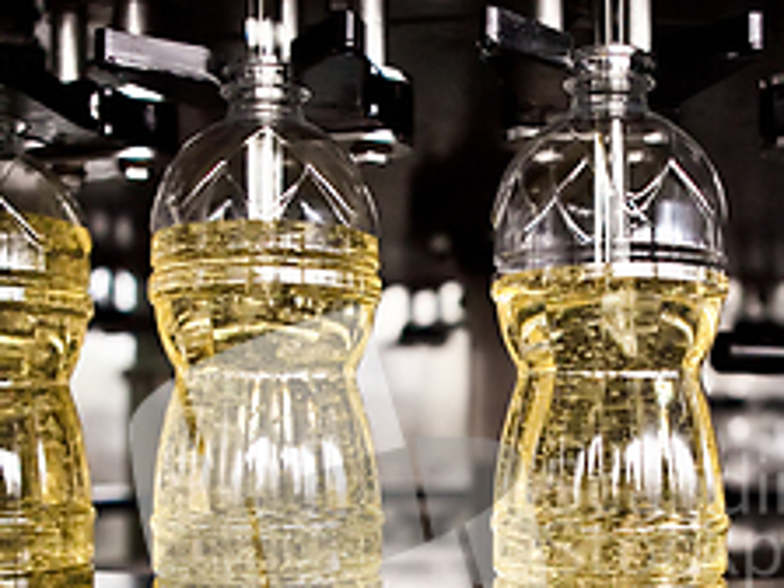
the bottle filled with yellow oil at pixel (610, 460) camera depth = 51 cm
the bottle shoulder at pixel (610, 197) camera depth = 53 cm
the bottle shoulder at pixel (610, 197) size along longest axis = 8 cm
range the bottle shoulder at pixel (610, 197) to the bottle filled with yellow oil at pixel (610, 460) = 9 cm
